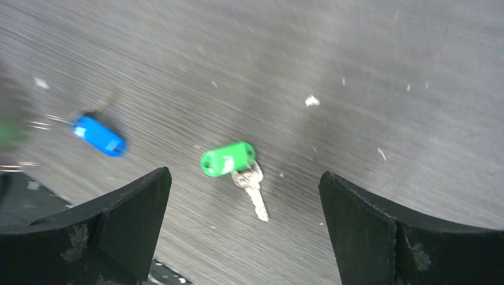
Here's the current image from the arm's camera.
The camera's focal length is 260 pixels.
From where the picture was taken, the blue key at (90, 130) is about 9in away.
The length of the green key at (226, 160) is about 2in.
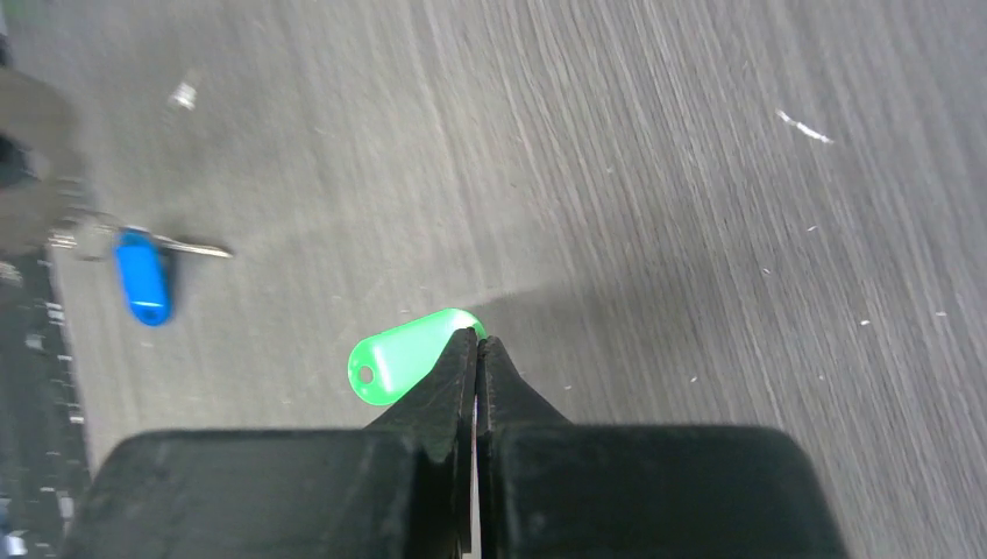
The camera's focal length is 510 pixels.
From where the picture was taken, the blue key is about 9in away.
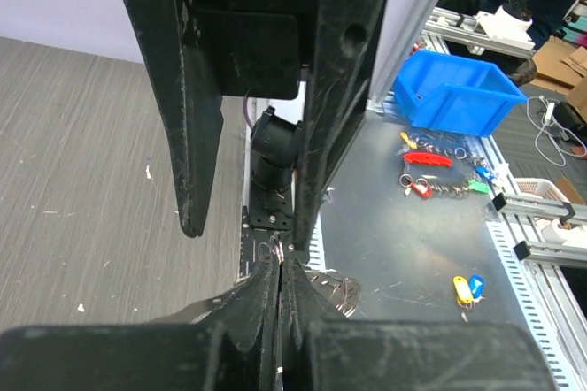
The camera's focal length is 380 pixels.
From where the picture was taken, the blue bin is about 31in away.
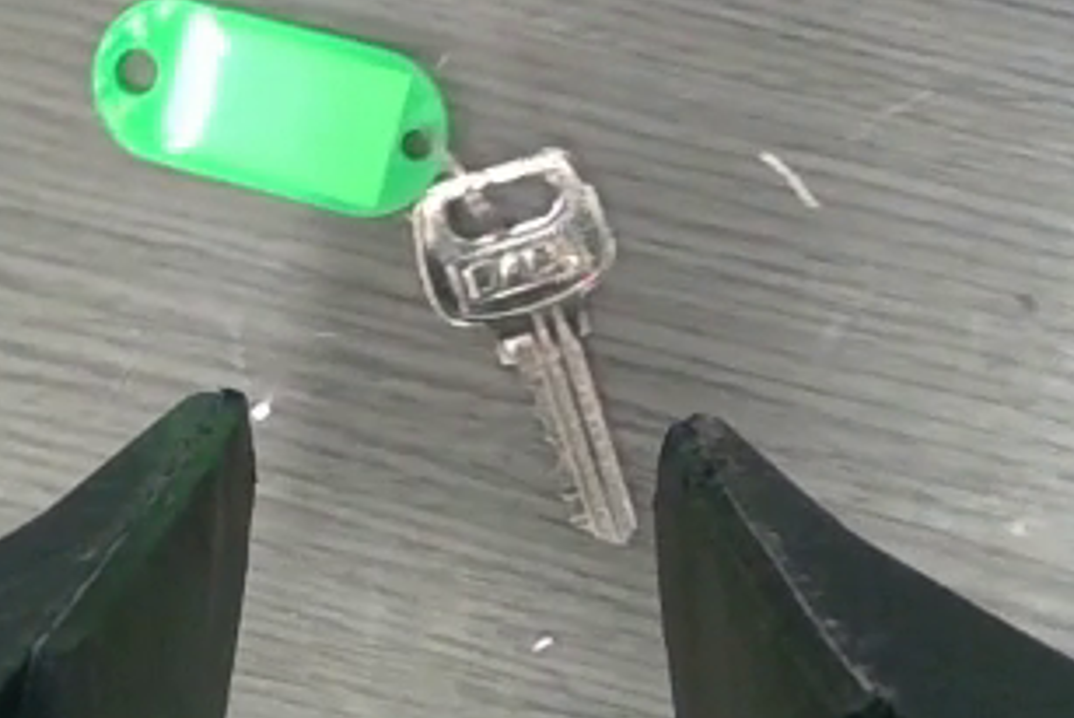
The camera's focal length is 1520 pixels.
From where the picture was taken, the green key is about 8in away.
